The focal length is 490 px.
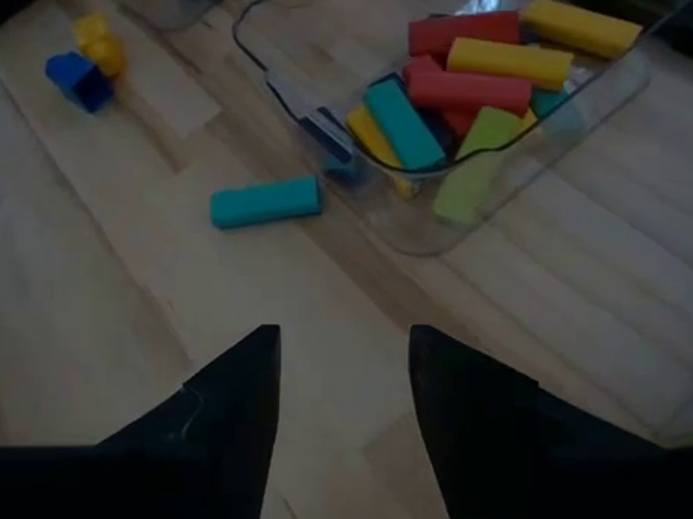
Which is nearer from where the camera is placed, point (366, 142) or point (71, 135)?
point (366, 142)

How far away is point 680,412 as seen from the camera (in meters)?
0.257

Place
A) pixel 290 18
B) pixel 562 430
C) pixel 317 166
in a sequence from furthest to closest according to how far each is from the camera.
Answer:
pixel 290 18 > pixel 317 166 > pixel 562 430

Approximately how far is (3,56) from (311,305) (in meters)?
0.445

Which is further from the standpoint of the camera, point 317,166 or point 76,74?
point 76,74

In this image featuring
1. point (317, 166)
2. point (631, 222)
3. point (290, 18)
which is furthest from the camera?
point (290, 18)

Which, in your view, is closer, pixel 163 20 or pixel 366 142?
pixel 366 142

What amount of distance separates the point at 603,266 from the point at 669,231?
0.044m

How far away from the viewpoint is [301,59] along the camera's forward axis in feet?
1.338

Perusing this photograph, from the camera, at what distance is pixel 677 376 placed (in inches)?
10.43

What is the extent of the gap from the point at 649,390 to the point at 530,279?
0.264 feet

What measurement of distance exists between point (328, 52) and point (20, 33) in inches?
13.75

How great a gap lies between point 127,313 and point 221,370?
27.9 centimetres

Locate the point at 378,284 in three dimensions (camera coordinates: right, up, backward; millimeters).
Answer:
(19, -16, -310)

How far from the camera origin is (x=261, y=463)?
83mm

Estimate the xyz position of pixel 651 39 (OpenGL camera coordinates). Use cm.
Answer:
(21.2, 15.4, -36.0)

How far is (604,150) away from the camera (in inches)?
12.96

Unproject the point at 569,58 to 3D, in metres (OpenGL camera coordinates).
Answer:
(0.141, 0.128, -0.324)

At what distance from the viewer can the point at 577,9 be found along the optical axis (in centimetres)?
35.9

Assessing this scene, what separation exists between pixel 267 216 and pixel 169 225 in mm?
79

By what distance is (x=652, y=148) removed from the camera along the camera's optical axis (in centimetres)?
32.5

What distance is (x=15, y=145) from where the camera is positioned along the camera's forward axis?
415 millimetres

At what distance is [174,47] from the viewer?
440mm
